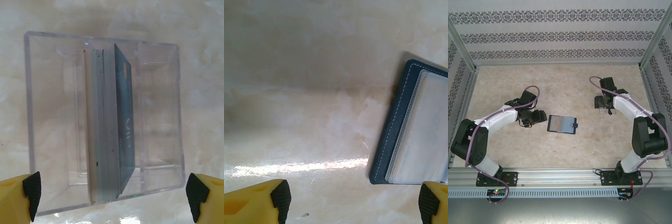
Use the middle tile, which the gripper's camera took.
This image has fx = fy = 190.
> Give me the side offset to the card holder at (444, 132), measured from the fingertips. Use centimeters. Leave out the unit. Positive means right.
8.0
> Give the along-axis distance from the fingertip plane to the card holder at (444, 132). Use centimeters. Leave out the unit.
7.9
